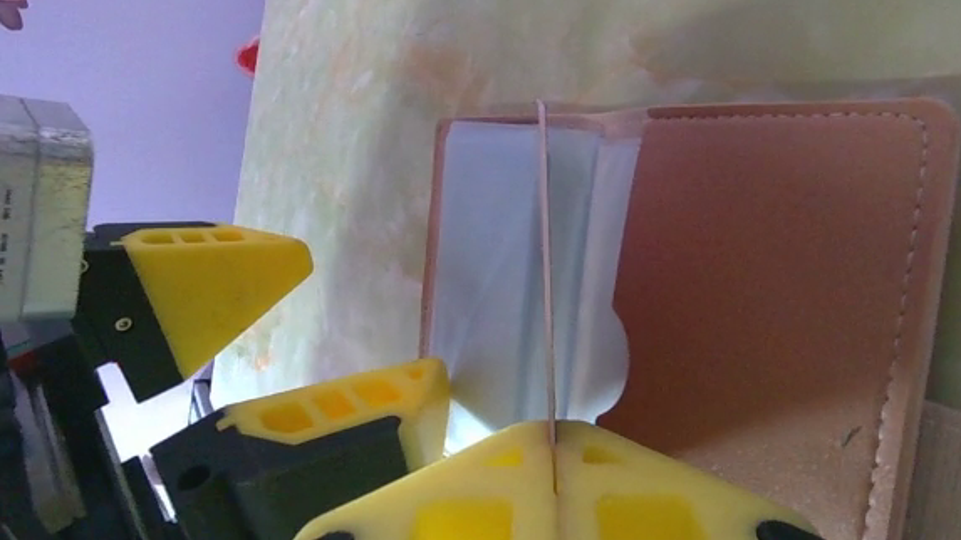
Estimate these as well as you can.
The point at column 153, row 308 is 3.1 in above the table.
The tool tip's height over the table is 1.6 in.
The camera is 3.9 in above the table.
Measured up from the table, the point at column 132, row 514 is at 3.4 in.
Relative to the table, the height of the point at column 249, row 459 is 2.7 in.
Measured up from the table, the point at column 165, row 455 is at 3.2 in.
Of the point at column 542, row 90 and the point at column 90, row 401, the point at column 542, row 90 is lower.
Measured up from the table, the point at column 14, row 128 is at 4.5 in.
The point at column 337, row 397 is 1.8 in above the table.
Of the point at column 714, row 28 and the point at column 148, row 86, the point at column 148, row 86 is higher.
